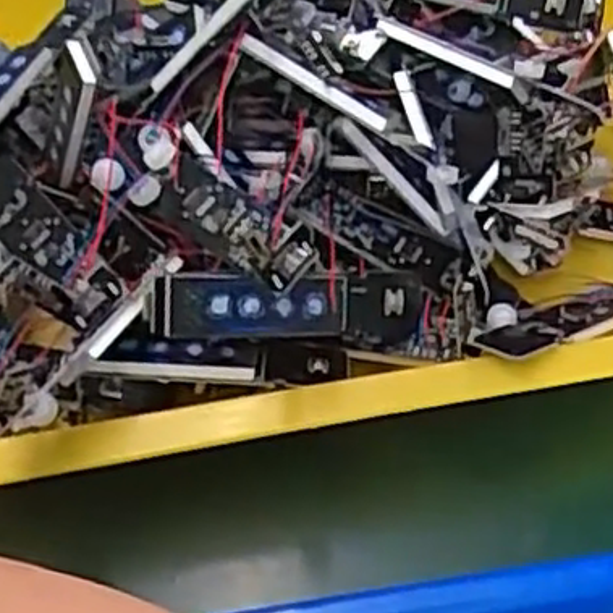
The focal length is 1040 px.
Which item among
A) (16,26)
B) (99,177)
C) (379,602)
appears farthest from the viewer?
(16,26)

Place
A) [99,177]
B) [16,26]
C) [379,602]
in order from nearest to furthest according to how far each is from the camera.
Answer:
[379,602] → [99,177] → [16,26]

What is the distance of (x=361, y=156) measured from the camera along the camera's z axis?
0.336 m

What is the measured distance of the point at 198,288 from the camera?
28.7cm

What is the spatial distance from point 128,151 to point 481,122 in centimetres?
11.4

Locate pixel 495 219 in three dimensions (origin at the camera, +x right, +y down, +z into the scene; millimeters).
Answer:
(59, -27, 317)

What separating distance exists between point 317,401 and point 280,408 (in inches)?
0.40

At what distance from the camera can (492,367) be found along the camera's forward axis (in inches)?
11.33

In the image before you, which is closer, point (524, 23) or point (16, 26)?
point (524, 23)

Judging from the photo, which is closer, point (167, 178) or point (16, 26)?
point (167, 178)

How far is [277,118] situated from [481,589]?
19.0cm

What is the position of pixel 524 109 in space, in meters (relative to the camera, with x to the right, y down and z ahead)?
(0.068, -0.061, 0.315)

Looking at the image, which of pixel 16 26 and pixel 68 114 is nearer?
pixel 68 114

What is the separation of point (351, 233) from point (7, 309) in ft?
0.340

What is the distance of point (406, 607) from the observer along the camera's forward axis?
9.66 inches

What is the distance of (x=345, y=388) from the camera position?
0.289 meters

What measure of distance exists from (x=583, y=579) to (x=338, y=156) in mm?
158

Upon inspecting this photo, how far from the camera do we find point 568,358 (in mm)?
288

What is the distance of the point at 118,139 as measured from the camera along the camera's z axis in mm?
316

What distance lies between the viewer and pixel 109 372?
0.295m

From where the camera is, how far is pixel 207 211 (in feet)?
0.985

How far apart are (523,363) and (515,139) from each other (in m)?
0.072

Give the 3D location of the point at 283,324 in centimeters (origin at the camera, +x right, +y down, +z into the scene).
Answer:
(-0.6, 0.5, 29.6)
